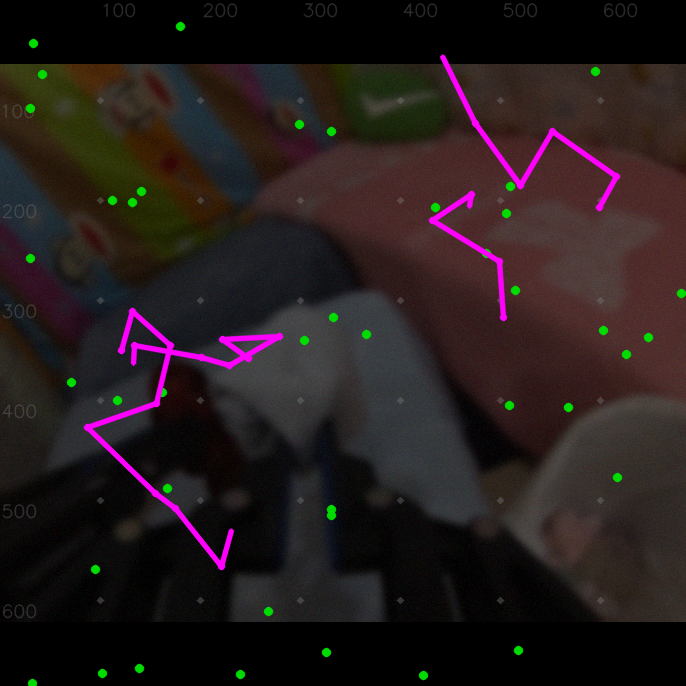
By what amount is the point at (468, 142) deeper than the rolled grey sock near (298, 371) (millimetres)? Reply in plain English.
From the camera, the point at (468, 142) is more distant than the rolled grey sock near (298, 371) by 698 mm.

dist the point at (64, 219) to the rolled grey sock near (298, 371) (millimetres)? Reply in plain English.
The point at (64, 219) and the rolled grey sock near (298, 371) are 968 mm apart.

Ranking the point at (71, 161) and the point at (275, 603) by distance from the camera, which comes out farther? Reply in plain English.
Of the point at (71, 161) and the point at (275, 603), the more remote from the camera is the point at (71, 161).

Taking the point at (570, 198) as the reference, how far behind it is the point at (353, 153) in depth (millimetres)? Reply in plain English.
The distance from the camera to the point at (353, 153) exceeds that to the point at (570, 198) by 546 mm.

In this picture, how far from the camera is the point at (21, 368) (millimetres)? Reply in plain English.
The depth of the point at (21, 368) is 642 mm.

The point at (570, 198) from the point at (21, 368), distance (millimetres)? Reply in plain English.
Straight-line distance, the point at (570, 198) to the point at (21, 368): 1324 mm.

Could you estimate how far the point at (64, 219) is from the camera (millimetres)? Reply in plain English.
The camera is separated from the point at (64, 219) by 655 mm.

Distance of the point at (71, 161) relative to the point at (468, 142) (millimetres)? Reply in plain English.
A string stretched from the point at (468, 142) to the point at (71, 161) would measure 1081 mm.

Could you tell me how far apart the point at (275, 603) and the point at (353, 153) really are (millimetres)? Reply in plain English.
distance from the point at (275, 603) to the point at (353, 153) is roughly 1134 mm

